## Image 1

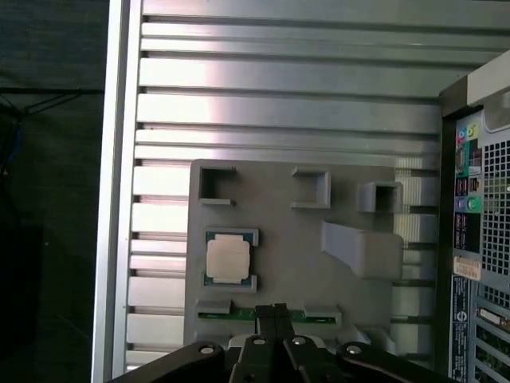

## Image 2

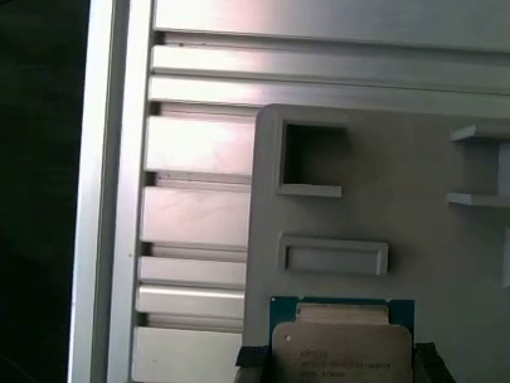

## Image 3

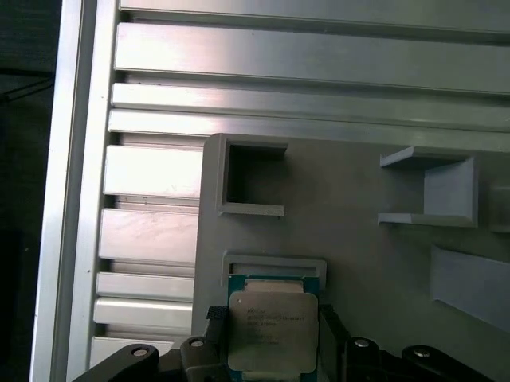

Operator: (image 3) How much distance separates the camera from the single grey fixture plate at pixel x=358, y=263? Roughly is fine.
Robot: Its depth is about 19 cm.
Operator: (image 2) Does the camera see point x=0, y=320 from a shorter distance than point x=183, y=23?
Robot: no
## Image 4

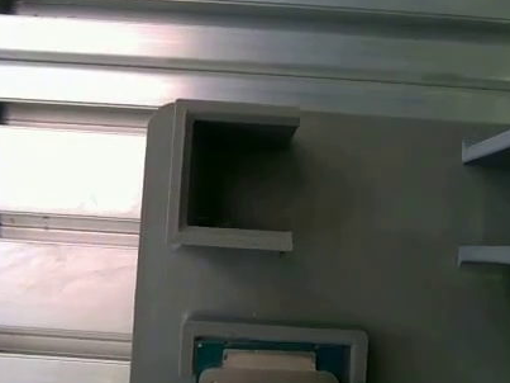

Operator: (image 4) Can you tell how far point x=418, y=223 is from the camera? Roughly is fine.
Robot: Depth: 17 cm.
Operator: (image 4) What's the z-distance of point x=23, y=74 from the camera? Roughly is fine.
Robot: I'd say 18 cm.
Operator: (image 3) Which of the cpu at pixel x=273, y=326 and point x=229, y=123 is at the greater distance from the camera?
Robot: Point x=229, y=123, by depth.
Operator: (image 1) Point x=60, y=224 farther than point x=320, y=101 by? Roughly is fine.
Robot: 84 cm, approximately.
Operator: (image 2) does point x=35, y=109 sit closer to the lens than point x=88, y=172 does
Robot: no
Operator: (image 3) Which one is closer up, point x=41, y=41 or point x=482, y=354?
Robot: Going with point x=482, y=354.
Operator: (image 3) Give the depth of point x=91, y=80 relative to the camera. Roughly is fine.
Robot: I'd say 20 cm.
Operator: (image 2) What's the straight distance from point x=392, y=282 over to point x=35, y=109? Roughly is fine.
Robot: Best guess: 111 cm.
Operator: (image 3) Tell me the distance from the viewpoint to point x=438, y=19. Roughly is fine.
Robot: 20 cm from the camera.
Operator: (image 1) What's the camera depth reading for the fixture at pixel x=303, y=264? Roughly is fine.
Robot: Maybe 33 cm.
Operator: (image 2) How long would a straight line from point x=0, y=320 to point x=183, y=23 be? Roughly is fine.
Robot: Straight line: 113 cm.
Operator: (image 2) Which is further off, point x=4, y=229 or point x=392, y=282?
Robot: Farther: point x=4, y=229
